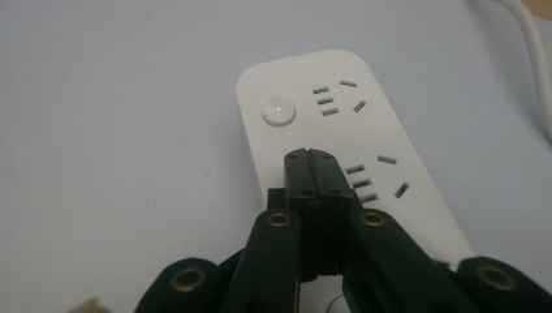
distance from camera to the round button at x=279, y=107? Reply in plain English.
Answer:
Maybe 5.3 inches.
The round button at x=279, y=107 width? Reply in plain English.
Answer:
It measures about 0.6 inches.
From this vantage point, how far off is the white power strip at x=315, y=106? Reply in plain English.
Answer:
The depth is 5.4 inches.
